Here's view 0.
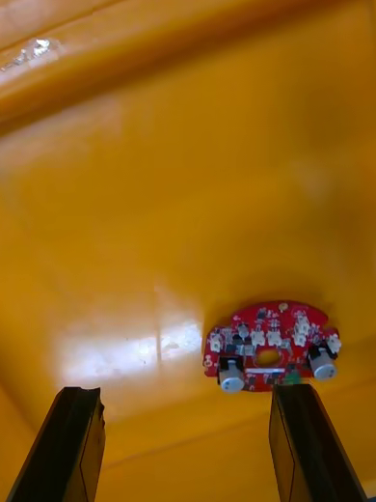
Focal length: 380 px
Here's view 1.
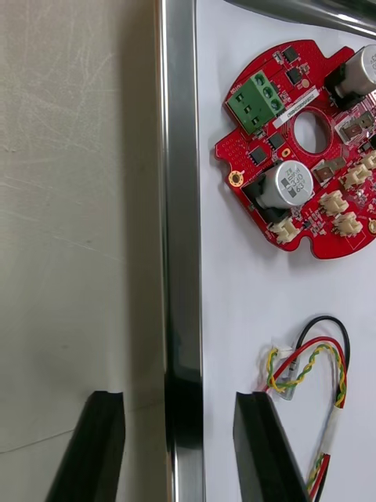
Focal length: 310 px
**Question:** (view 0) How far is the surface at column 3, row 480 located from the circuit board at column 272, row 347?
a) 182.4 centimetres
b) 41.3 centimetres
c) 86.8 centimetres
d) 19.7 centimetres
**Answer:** d)

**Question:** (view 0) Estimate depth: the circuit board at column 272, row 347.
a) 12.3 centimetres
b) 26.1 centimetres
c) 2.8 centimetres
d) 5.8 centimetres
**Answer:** b)

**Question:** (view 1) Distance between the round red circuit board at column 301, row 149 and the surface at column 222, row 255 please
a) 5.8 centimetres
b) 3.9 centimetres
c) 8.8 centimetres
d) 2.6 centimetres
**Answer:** a)

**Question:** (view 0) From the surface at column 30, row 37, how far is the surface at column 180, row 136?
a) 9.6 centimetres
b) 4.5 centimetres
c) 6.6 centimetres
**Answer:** a)

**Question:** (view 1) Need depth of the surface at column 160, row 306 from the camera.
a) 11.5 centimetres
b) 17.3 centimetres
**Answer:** a)

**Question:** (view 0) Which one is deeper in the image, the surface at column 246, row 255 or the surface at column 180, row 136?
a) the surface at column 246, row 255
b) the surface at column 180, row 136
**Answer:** a)

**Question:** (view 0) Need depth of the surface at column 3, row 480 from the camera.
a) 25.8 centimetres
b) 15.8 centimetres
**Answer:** a)

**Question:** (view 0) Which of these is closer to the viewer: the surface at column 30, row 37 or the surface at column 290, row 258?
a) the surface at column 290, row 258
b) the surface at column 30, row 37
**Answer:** b)

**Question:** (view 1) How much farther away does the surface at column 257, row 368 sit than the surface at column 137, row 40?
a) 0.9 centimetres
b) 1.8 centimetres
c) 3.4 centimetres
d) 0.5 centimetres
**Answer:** c)

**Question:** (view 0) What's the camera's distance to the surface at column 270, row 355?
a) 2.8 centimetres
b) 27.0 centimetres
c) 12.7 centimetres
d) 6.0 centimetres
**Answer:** b)

